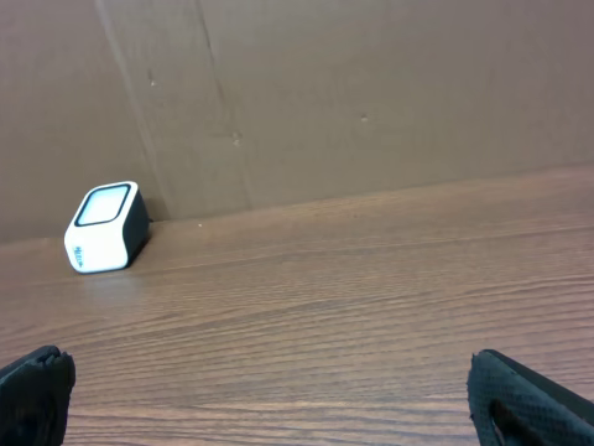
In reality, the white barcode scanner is 119 mm wide.
